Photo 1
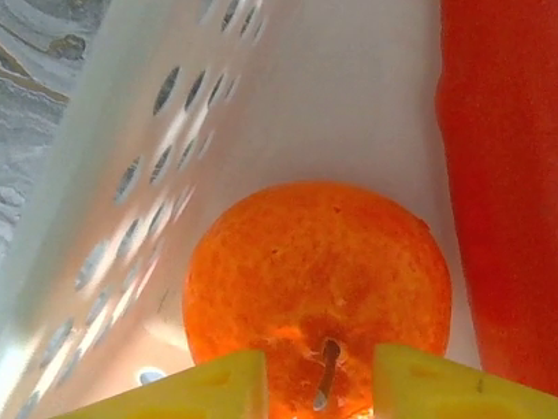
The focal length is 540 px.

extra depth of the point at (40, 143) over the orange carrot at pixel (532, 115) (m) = 0.039
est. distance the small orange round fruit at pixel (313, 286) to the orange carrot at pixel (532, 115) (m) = 0.061
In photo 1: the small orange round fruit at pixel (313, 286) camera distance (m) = 0.107
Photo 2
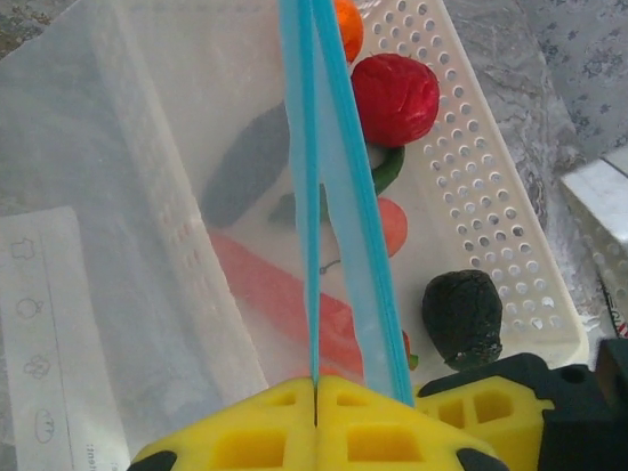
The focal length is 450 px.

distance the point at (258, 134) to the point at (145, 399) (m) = 0.187
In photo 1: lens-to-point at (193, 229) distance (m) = 0.150
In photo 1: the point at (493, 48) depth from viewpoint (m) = 0.115
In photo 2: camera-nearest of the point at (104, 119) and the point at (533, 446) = point at (533, 446)
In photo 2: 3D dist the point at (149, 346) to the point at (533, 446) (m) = 0.199
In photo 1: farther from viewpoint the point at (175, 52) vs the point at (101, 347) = point at (101, 347)
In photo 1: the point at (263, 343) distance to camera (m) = 0.108
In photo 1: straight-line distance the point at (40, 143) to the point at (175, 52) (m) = 0.095
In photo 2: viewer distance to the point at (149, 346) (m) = 0.249
